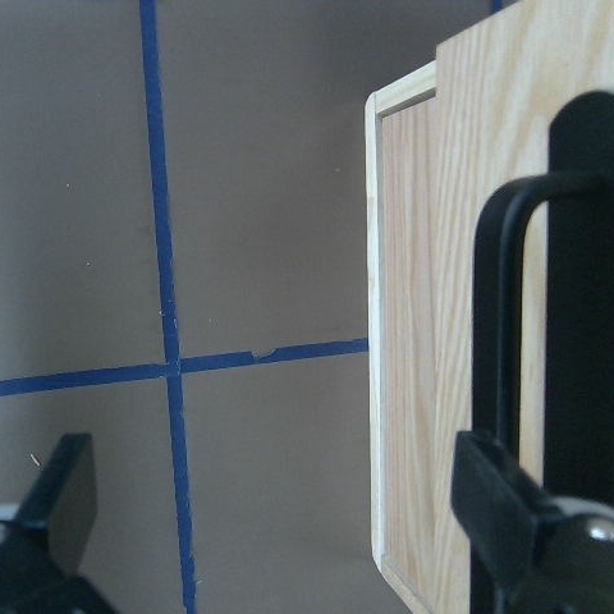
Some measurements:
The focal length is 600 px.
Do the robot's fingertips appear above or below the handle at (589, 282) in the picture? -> below
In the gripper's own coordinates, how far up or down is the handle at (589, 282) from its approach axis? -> up 4.1 centimetres
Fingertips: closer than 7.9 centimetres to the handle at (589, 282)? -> no
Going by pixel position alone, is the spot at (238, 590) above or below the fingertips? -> below
